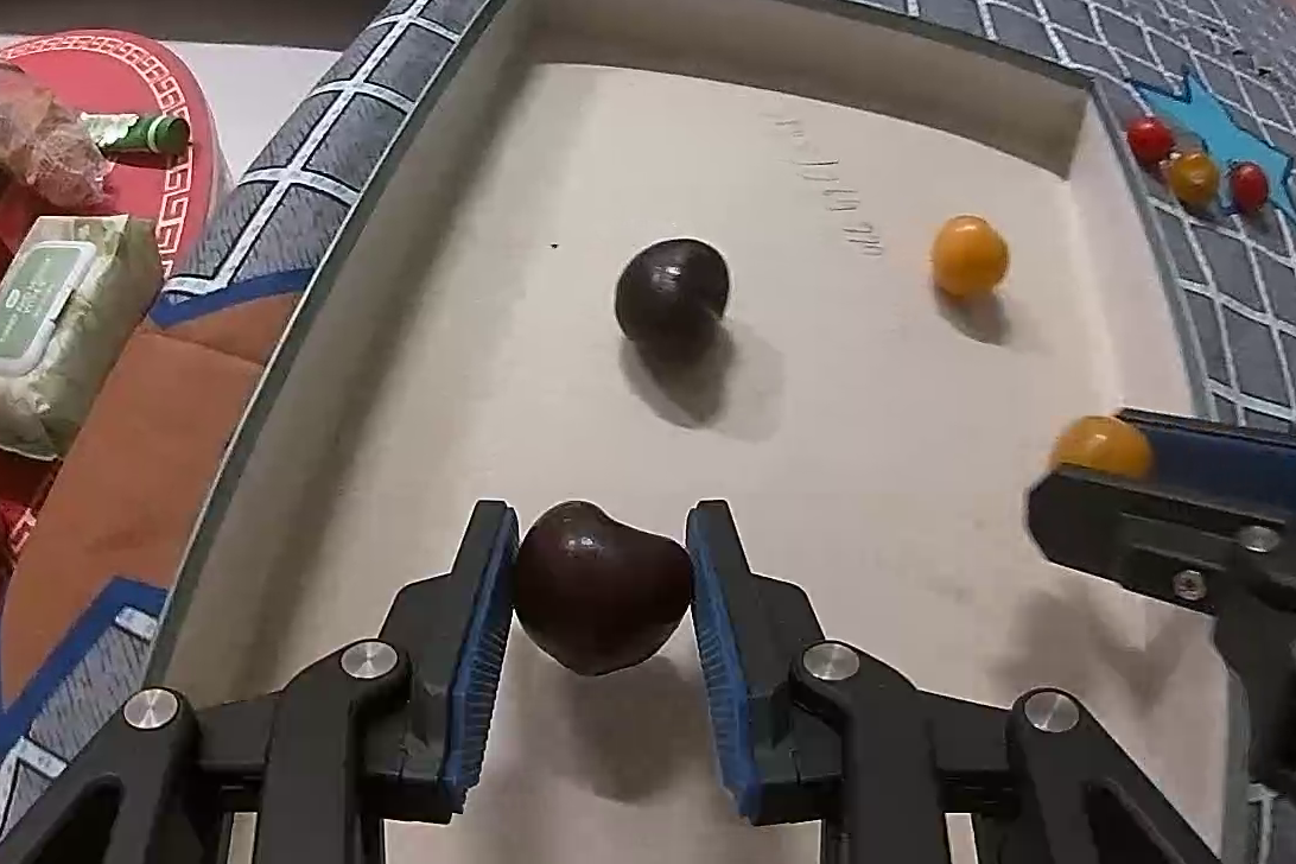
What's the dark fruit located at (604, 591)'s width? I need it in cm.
Around 2.7 cm
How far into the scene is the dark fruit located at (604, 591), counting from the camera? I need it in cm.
Around 10.3 cm
